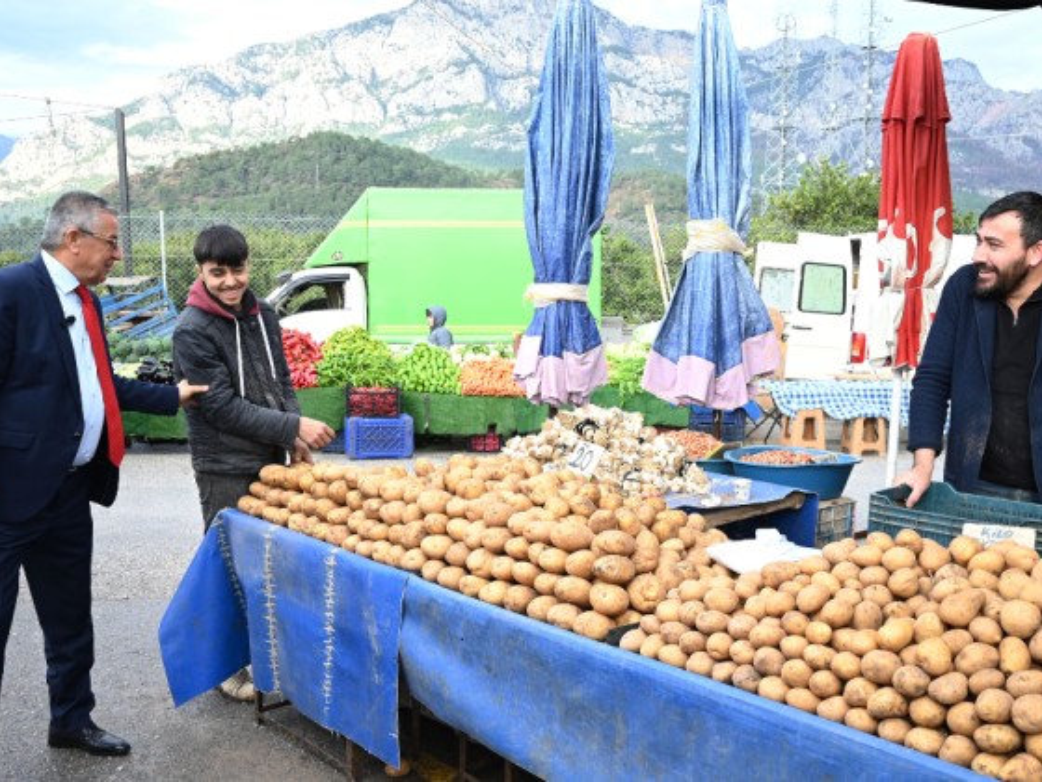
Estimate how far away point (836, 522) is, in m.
5.20
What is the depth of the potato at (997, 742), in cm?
198.4
